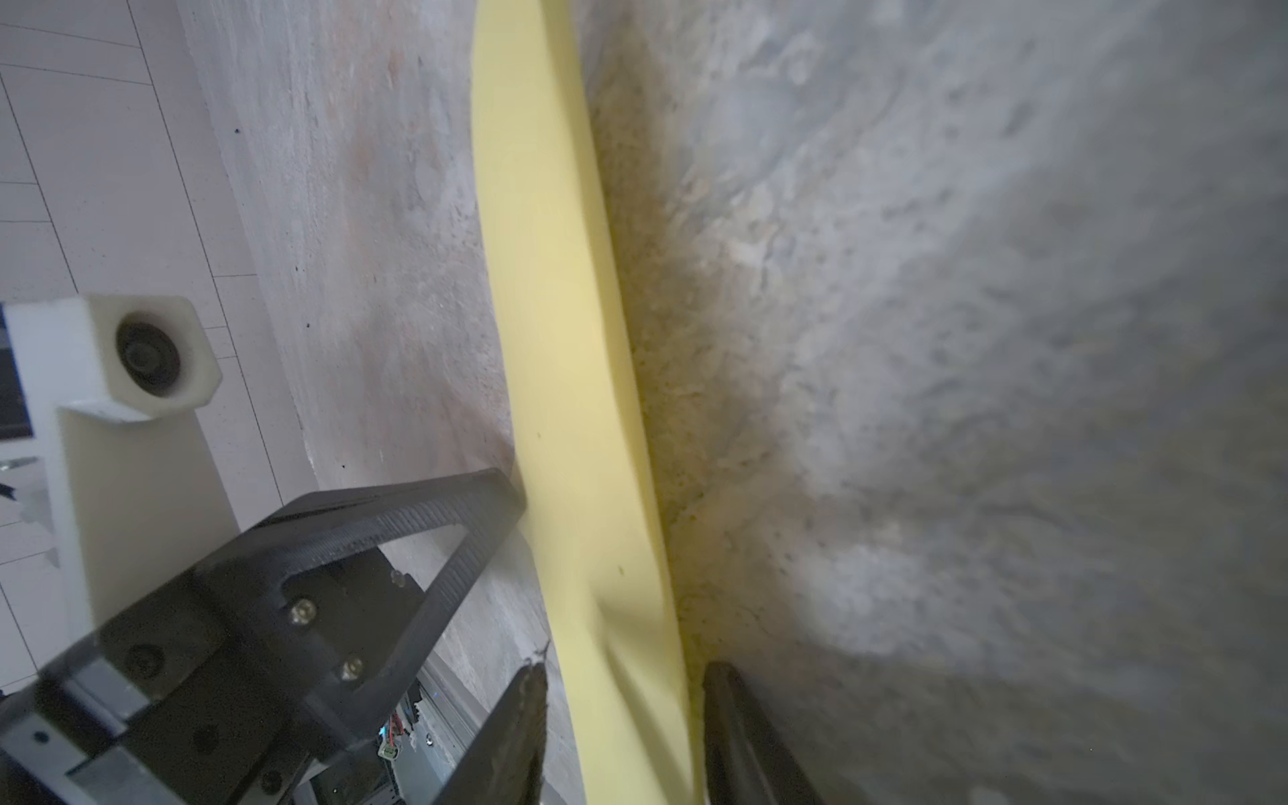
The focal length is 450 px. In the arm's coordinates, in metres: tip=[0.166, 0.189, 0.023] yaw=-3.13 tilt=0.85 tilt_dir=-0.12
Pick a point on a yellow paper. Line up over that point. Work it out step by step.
Yellow paper: at (646, 689)
Where the gripper would land: (651, 663)
Offset right in the picture: about -0.001 m
Offset up in the picture: about -0.008 m
Picture right, in the arm's axes = (cos(yaw), sin(yaw)) = (cos(-3.13), sin(-3.13)) = (-1.000, -0.012)
Picture up, in the arm's axes = (-sin(yaw), cos(yaw)) = (0.012, -1.000)
Move = offset right * picture right + offset up * picture up = -0.001 * (-1.000, -0.012) + (-0.008) * (0.012, -1.000) = (0.001, 0.008) m
Target = tip + move = (0.166, 0.189) + (0.001, 0.008) = (0.167, 0.197) m
Length of the move = sqrt(0.001^2 + 0.008^2) = 0.008 m
Lined up to begin with (within 0.02 m)? 0.008 < 0.02, so yes
